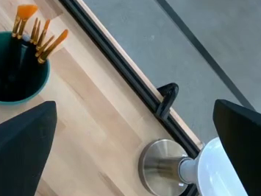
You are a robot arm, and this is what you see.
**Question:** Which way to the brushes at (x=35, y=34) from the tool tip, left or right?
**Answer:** left

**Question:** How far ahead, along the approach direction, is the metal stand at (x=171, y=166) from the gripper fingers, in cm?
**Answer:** roughly 21.7 cm

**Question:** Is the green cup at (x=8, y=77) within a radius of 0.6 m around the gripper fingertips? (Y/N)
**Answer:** Y

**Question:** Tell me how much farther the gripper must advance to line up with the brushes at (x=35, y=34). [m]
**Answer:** roughly 0.184 m

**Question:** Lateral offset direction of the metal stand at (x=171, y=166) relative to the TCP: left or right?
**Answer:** right

